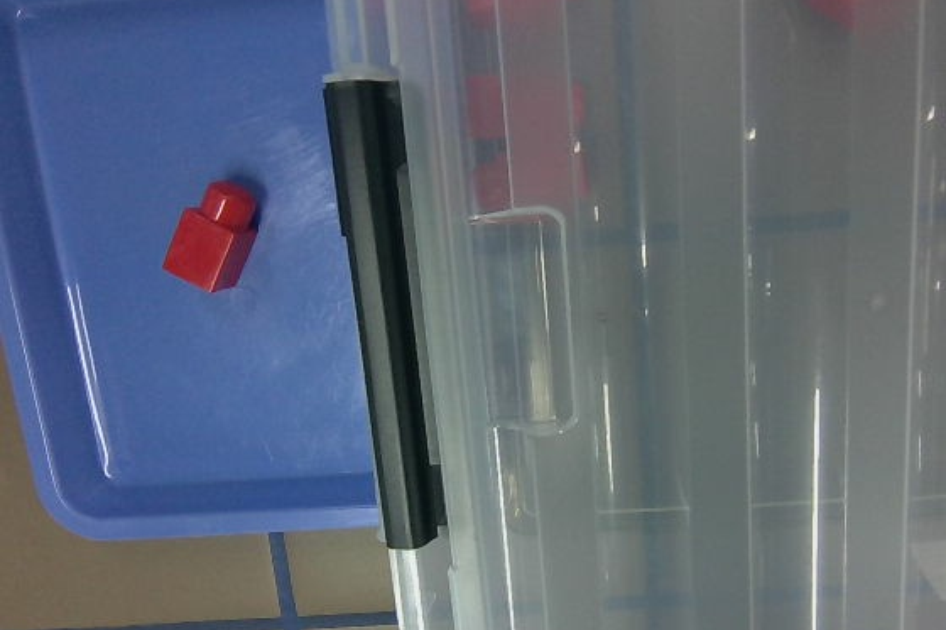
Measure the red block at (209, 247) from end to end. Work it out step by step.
Physical span ≈ 5.9 cm
Endpoints: (195, 284), (235, 185)
Span in the image = √((235 − 195)² + (284 − 185)²) = 107 px
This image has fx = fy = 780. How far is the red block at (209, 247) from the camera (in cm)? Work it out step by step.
Distance = focal length × physical span / span in the image = 780 × 5.9 / 107 = 43.0 cm
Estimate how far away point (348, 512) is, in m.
0.467
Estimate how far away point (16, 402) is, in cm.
48.2
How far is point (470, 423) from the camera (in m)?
0.298
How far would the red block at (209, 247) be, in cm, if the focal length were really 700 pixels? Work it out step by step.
Distance = focal length × physical span / span in the image = 700 × 5.9 / 107 = 38.6 cm
